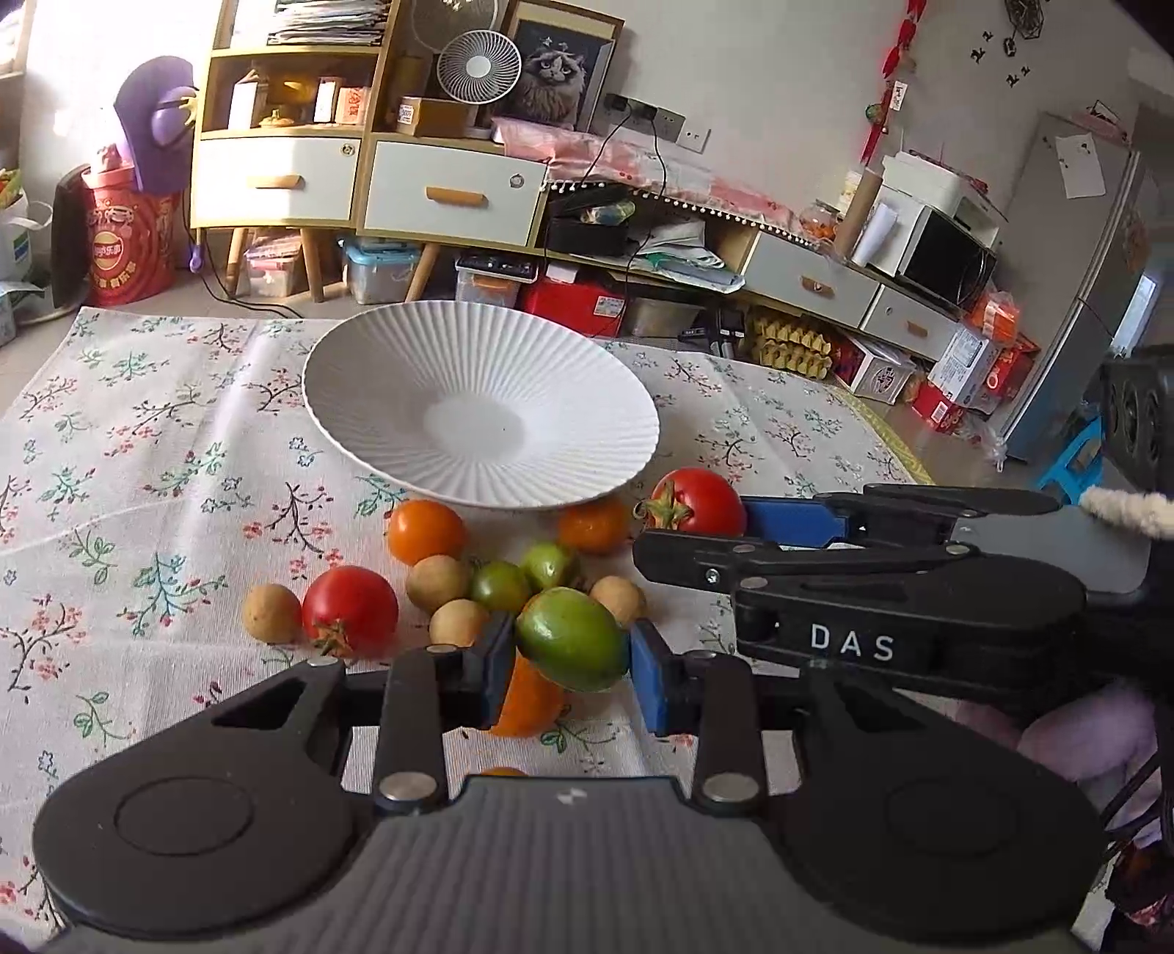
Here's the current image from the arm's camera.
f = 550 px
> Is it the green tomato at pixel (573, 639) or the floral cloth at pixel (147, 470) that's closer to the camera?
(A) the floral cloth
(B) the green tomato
B
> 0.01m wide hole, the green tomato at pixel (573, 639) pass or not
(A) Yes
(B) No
B
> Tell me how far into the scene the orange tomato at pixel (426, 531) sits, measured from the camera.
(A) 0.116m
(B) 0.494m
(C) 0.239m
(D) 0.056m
C
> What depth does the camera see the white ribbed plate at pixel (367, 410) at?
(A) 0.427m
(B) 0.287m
B
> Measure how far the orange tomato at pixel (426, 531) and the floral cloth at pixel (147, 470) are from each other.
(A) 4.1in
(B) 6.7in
B
